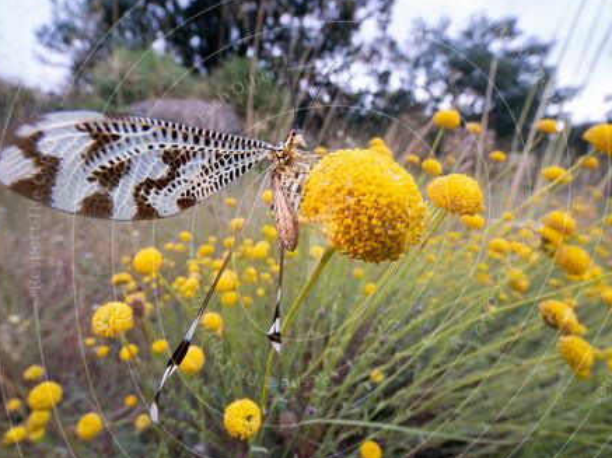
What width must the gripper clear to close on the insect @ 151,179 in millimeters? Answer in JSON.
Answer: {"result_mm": 31}
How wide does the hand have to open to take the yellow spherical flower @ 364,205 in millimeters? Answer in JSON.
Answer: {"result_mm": 11}
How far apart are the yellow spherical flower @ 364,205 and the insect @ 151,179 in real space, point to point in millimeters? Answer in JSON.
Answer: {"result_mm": 25}
